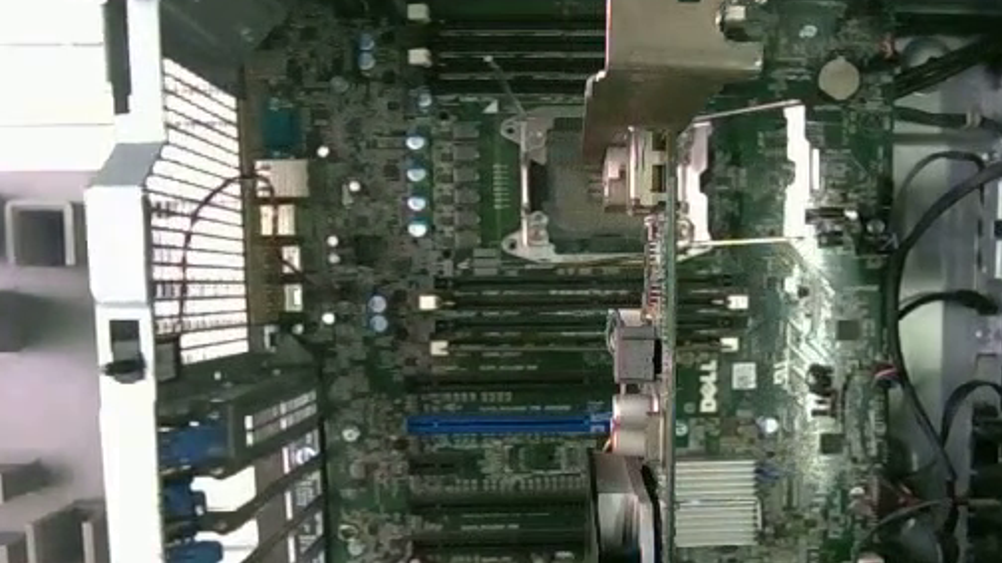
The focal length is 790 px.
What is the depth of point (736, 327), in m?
0.386
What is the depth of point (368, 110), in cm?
37.7
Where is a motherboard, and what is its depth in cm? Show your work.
Location: (462, 273)
Endpoints: (286, 333), (878, 311)
Size in pixels = √((878 - 286)² + (333 - 311)²) = 592 px
Physical size ≈ 29.3 cm
Depth = focal length · physical size / size in pixels = 790 · 29.3 / 592 = 39.1 cm
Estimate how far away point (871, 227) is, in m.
0.391
